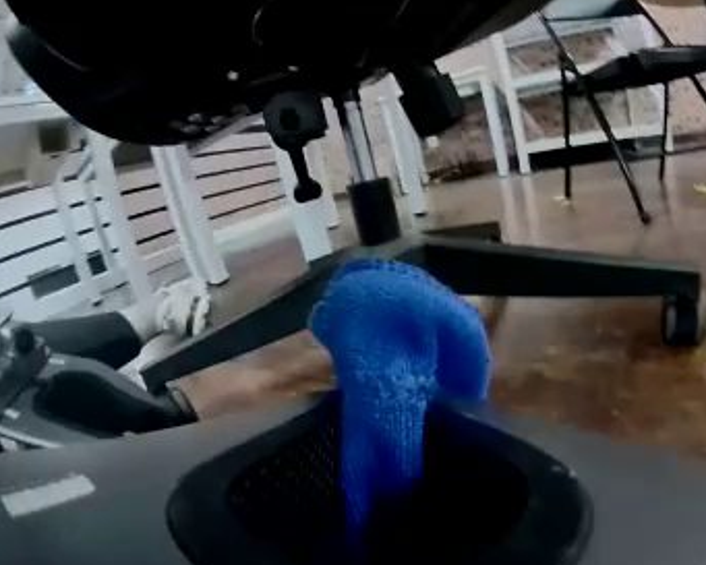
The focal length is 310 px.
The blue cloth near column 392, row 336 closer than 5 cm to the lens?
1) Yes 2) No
2
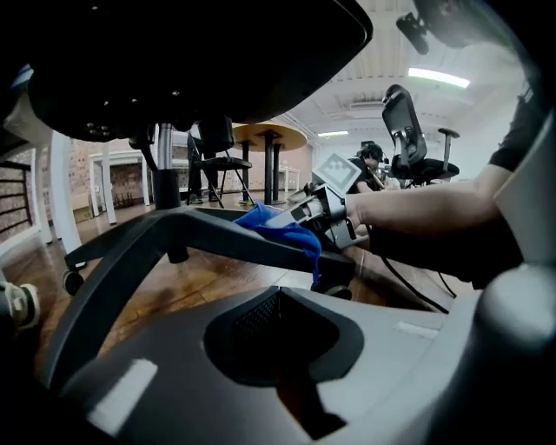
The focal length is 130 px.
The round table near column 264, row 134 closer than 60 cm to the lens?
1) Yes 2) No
2
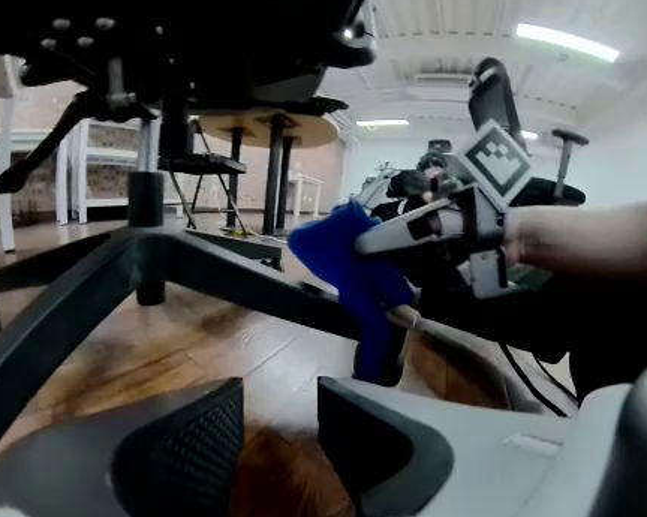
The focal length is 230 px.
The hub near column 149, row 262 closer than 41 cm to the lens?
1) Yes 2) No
1
